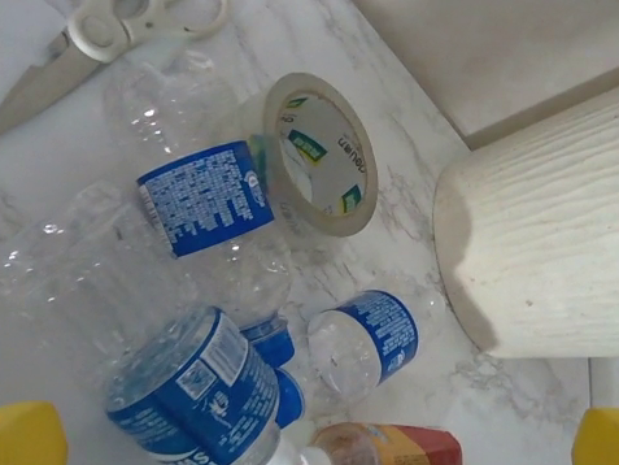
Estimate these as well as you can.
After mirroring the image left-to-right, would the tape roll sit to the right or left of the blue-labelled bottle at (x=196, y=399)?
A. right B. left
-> B.
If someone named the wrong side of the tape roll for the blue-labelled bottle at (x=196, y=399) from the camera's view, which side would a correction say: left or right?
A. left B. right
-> A.
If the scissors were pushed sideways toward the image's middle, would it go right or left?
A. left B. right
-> B.
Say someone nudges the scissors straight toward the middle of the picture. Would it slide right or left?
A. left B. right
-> B.
